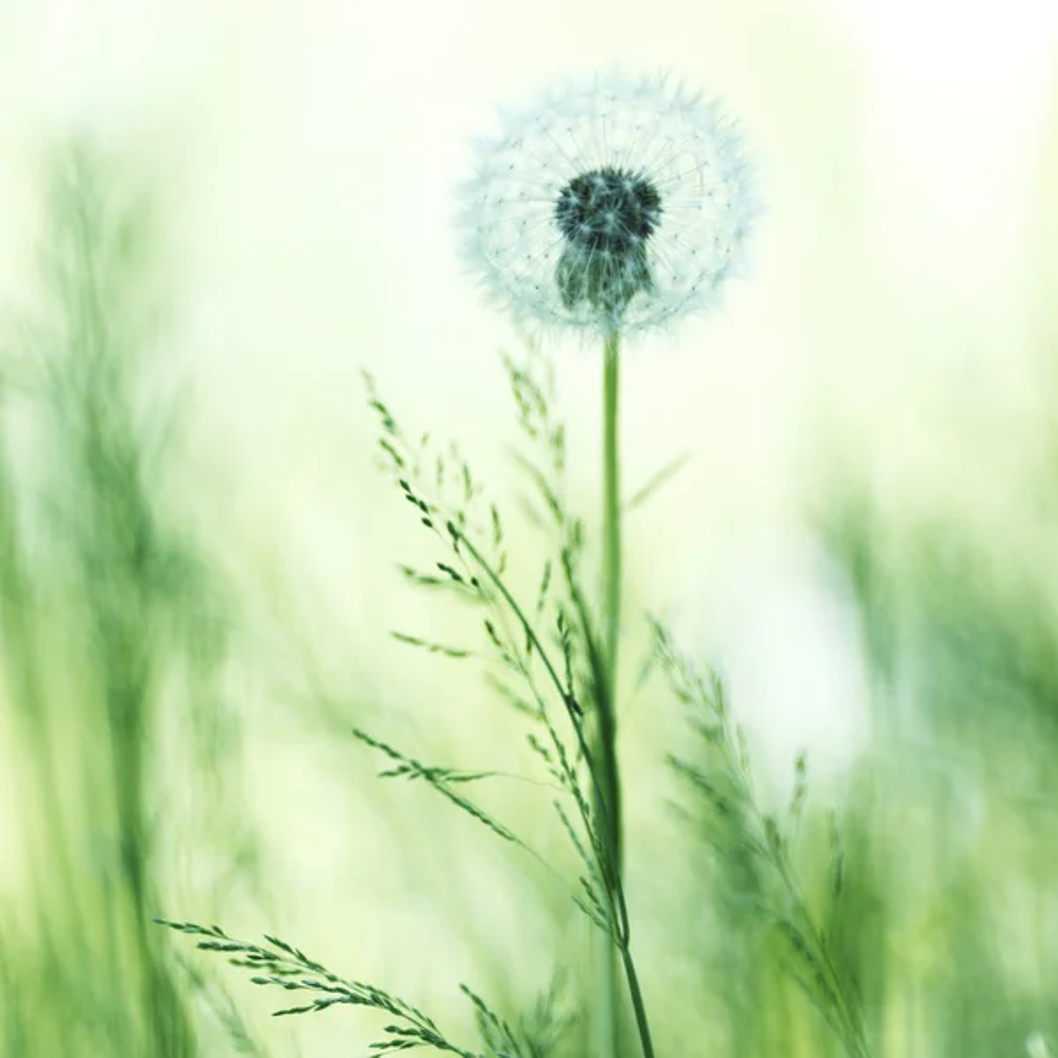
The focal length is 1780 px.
What would a ruler say the dandelion center at <605, 238> is, lengthwise (inches)?
=> roughly 0.8 inches
Range to the dandelion seed at <609, 207> (inches)?
=> roughly 10.4 inches
How wide is the dandelion center at <605, 238> from the gripper's point of view (inches)?
=> roughly 0.5 inches
How much jaw opening does the dandelion seed at <609, 207> require (inches)?
=> roughly 1.7 inches
How far back from the lens is the dandelion center at <605, 238> (inches)?
=> roughly 10.3 inches
